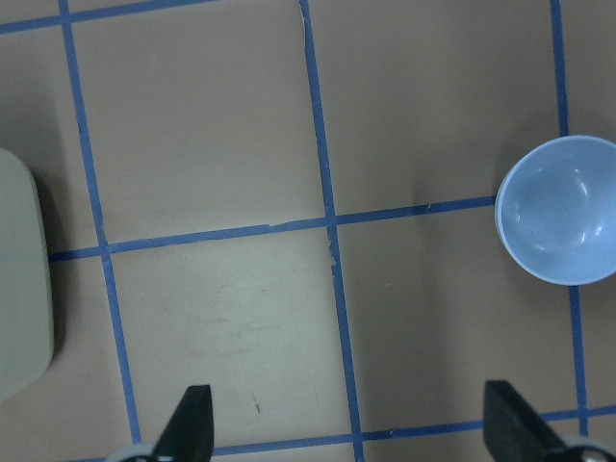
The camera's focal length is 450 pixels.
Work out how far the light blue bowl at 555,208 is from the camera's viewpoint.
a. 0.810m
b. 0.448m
b.
